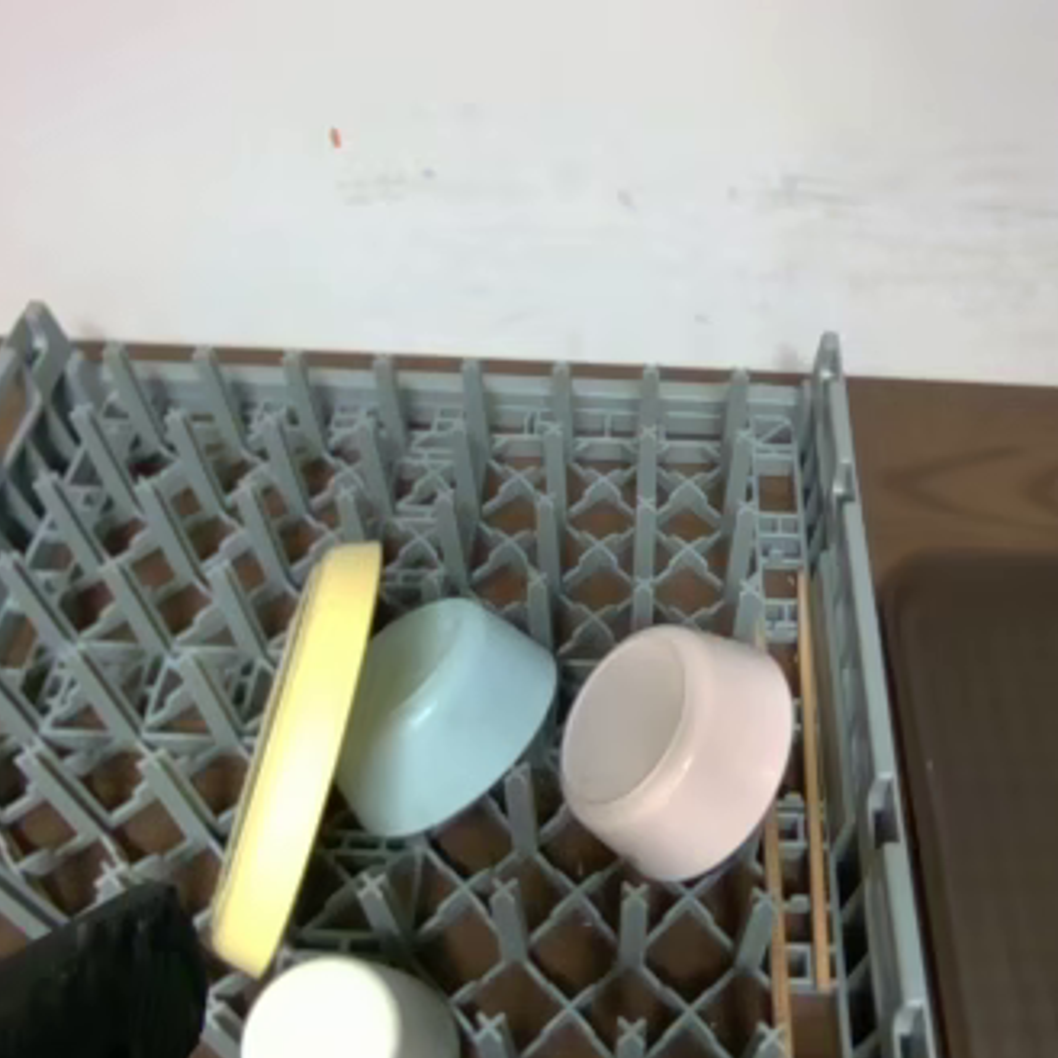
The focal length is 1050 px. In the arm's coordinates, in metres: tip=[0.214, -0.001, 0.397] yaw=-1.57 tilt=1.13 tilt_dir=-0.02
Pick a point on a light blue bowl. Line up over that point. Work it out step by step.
Light blue bowl: at (461, 676)
Where the gripper would land: below the image
Gap right in the image ≈ -0.069 m
Gap up in the image ≈ 0.217 m
Image right, in the arm's axes = (cos(yaw), sin(yaw)) = (cos(-1.57), sin(-1.57)) = (0.001, -1.000)
Image up, in the arm's axes = (-sin(yaw), cos(yaw)) = (1.000, 0.001)
Move = gap right · image right + gap up · image up = -0.069 · (0.001, -1.000) + 0.217 · (1.000, 0.001) = (0.217, 0.069) m
Goal = tip + move = (0.214, -0.001) + (0.217, 0.069) = (0.431, 0.068) m
Distance to move = √(0.217² + 0.069²) = 0.228 m
Lined up before moving (within 0.02 m)? 0.228 ≥ 0.02, so no
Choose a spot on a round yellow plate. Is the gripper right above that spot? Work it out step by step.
Round yellow plate: at (332, 615)
Where the gripper would land: below the image
Gap right in the image ≈ -0.107 m
Gap up in the image ≈ 0.196 m
Image right, in the arm's axes = (cos(yaw), sin(yaw)) = (cos(-1.57), sin(-1.57)) = (0.001, -1.000)
Image up, in the arm's axes = (-sin(yaw), cos(yaw)) = (1.000, 0.001)
Move = gap right · image right + gap up · image up = -0.107 · (0.001, -1.000) + 0.196 · (1.000, 0.001) = (0.196, 0.107) m
Goal = tip + move = (0.214, -0.001) + (0.196, 0.107) = (0.410, 0.106) m
Distance to move = √(0.196² + 0.107²) = 0.223 m
Lined up (within 0.02 m)? 0.223 ≥ 0.02, so no
